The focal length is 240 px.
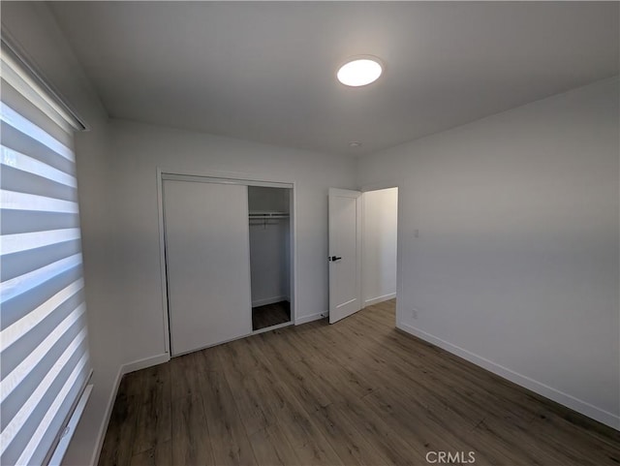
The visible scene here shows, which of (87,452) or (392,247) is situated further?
(392,247)

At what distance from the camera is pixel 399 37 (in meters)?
1.29

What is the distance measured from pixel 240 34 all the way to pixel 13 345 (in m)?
1.65

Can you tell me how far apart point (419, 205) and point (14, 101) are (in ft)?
10.6

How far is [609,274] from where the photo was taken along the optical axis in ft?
5.66

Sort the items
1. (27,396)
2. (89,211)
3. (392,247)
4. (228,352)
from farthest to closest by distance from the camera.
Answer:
(392,247) > (228,352) > (89,211) > (27,396)

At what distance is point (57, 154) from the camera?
125cm

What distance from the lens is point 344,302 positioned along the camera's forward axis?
367 cm

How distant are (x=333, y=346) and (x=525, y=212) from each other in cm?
235

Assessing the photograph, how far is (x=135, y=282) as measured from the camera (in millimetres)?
2395

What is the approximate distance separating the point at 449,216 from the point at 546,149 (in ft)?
3.10

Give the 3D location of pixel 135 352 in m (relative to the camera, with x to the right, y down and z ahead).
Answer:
(-1.77, 1.20, 2.44)

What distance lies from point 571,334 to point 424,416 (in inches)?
52.3

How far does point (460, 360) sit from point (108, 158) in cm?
403

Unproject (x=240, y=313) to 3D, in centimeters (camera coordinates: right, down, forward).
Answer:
(-88, 102, 306)

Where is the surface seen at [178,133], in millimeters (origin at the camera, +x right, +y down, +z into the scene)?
(-1398, -1063, 2566)

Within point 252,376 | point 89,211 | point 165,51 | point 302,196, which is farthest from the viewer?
point 302,196

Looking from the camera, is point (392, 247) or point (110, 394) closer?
point (110, 394)

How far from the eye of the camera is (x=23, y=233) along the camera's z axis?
0.94 m

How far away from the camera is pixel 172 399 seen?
2049 mm

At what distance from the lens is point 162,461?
1.53 meters

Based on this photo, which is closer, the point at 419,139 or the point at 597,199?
the point at 597,199

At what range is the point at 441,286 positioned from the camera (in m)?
2.78
